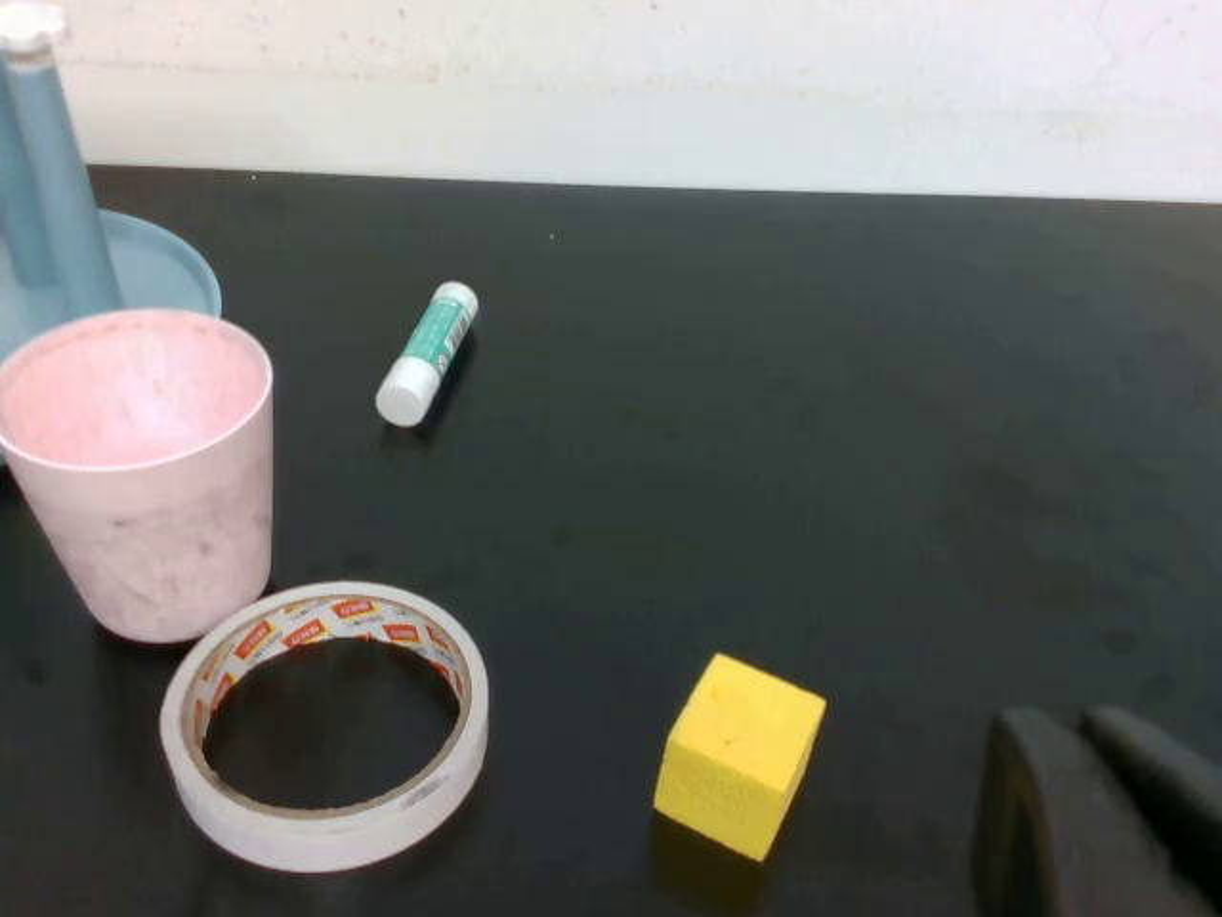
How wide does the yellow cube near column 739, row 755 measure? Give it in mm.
36 millimeters
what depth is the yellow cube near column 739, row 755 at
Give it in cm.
30.4 centimeters
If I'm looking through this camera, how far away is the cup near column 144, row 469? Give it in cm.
31.1 centimeters
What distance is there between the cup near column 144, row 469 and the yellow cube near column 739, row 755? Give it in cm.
17.6 centimeters
